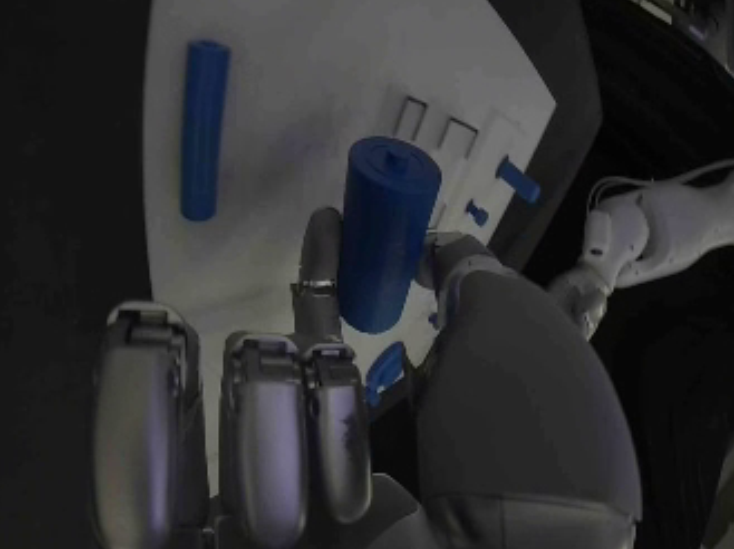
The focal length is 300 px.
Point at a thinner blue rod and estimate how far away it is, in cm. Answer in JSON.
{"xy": [201, 130], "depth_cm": 8.5}
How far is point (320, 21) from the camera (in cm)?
10.2
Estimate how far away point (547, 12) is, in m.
0.192
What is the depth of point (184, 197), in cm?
9.6
